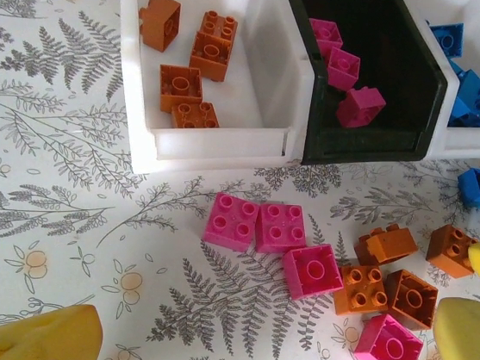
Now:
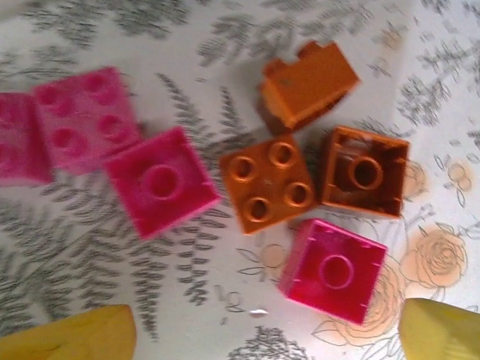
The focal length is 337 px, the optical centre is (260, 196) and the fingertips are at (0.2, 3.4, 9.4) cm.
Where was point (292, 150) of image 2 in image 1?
[380, 274]
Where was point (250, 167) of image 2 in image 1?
[360, 276]
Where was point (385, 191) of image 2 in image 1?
[423, 313]
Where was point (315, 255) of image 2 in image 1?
[384, 335]
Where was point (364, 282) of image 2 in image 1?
[408, 359]
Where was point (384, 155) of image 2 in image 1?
[424, 293]
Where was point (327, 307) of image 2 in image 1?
out of view
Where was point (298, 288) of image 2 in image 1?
[374, 351]
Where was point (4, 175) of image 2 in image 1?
[243, 241]
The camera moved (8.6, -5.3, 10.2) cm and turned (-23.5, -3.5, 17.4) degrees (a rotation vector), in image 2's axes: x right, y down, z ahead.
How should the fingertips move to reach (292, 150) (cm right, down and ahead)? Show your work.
Same point in image 1: (380, 274)
Lens distortion: small
With the camera's turn undone = (380, 274) rotated by (23.5, 3.5, -17.4) degrees = (403, 91)
Shift in x = 403 − 292 = 111 px
Pixels from centre = 403 − 260 = 143 px
Depth = (focal length × move right − pixels from centre × move ahead) / shift = (337 × 8.6 − 143 × 10.2) / 111 = (2898.2 − 1458.6) / 111 = 1439.6 / 111 = 13.0 cm
Right of the camera = (x − centre x) × depth / focal length = (292 − 260) × 13.0 / 337 = 1.2 cm
Down from the camera = (y − centre y) × depth / focal length = (150 − 196) × 13.0 / 337 = -1.8 cm
Offset = (right, down, depth) − fingertips = (1.2, -1.8, 13.0) − (0.2, 3.4, 9.4) = (1.0, -5.2, 3.6) cm
Between the fingers? no
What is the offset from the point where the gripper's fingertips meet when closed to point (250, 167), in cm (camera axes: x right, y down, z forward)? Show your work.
Same point in image 1: (360, 276)
Lens distortion: small
With the camera's turn undone = (360, 276) rotated by (23.5, 3.5, -17.4) degrees = (382, 100)
Shift in x = 382 − 250 = 132 px
Pixels from centre = 382 − 260 = 122 px
Depth = (focal length × move right − pixels from centre × move ahead) / shift = (337 × 8.6 − 122 × 10.2) / 132 = (2898.2 − 1244.4) / 132 = 1653.8 / 132 = 12.5 cm
Right of the camera = (x − centre x) × depth / focal length = (250 − 260) × 12.5 / 337 = -0.4 cm
Down from the camera = (y − centre y) × depth / focal length = (167 − 196) × 12.5 / 337 = -1.1 cm
Offset = (right, down, depth) − fingertips = (-0.4, -1.1, 12.5) − (0.2, 3.4, 9.4) = (-0.6, -4.5, 3.1) cm
Between the fingers? no
